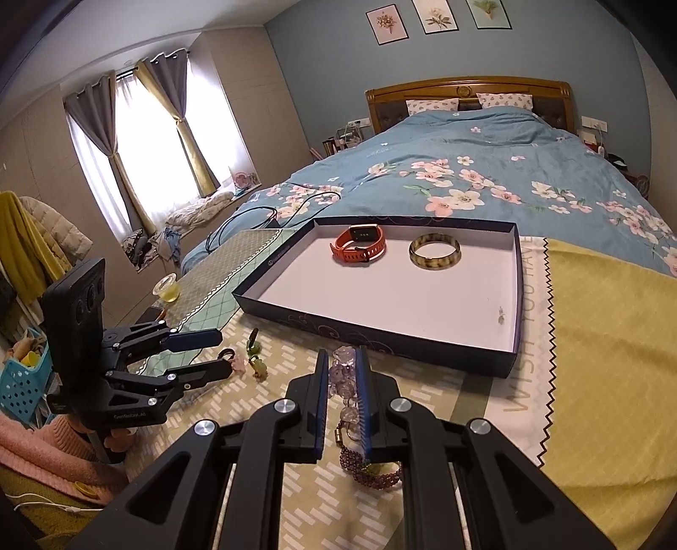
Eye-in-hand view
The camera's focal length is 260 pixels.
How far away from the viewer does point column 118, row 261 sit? 55.9 inches.
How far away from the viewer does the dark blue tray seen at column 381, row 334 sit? 7.6 inches.
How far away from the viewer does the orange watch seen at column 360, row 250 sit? 12.1 inches.
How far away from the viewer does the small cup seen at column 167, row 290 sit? 15.6 inches.
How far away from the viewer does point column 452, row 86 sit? 56.1 inches.
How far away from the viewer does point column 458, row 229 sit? 11.4 inches.
